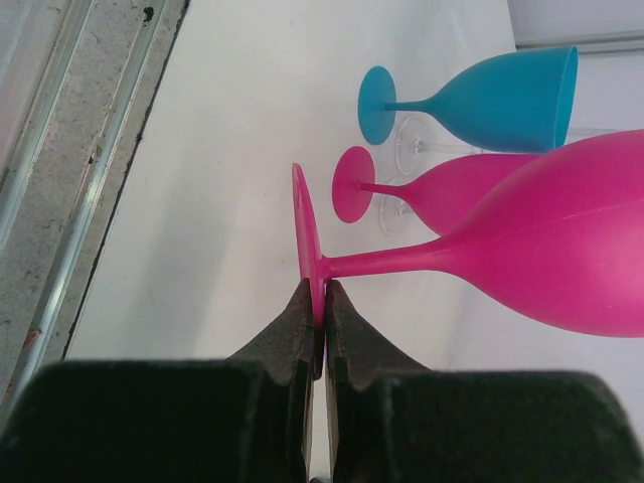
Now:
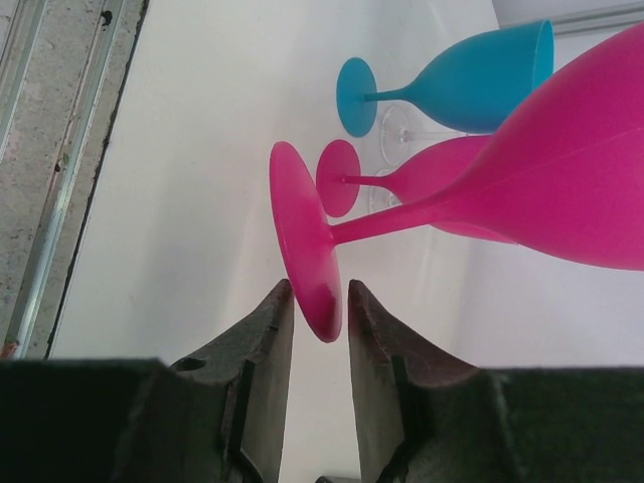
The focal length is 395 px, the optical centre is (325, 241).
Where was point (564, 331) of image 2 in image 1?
[558, 348]
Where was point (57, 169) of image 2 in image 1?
[90, 161]
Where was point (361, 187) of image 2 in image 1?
[374, 195]
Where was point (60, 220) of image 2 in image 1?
[90, 212]
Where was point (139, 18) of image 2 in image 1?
[180, 16]
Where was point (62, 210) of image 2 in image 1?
[93, 202]
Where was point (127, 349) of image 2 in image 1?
[142, 343]
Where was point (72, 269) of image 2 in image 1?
[97, 261]
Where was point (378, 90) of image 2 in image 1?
[398, 99]
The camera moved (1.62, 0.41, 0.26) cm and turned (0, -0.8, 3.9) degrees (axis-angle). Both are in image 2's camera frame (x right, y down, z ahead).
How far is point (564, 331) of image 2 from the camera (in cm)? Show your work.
In image 1: (558, 348)
Lens distortion: small
Corrected for the turn = (558, 348) rotated by (0, 0.8, -3.9) degrees = (572, 332)
Parallax in x = 572 - 564 = 8 px, too small to triangulate
Estimated depth ≈ 69.5 cm
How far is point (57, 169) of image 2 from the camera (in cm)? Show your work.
In image 1: (90, 161)
Lens distortion: small
Corrected for the turn = (90, 161) rotated by (0, 0.8, -3.9) degrees = (93, 178)
Parallax in x = 93 - 57 = 36 px
Pixels from centre = 93 - 325 = -232 px
Depth = (focal length * move right - pixels from centre * move ahead) / parallax = (395 * 1.62 - (-232) * 0.26) / 36 = (639.9 - (-60.32)) / 36 = 700.22 / 36 = 19.5 cm
